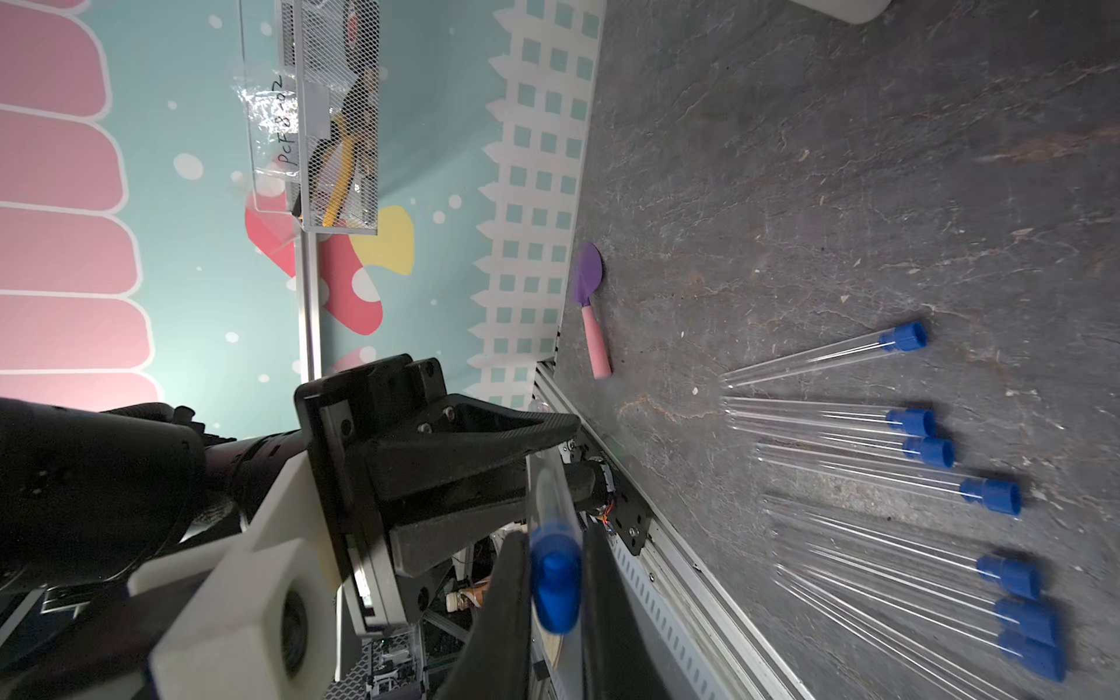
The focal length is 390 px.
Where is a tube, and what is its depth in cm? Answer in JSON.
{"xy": [904, 339], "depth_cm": 24.0}
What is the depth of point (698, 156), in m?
0.414
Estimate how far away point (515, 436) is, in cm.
15.1
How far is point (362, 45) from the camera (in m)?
0.456
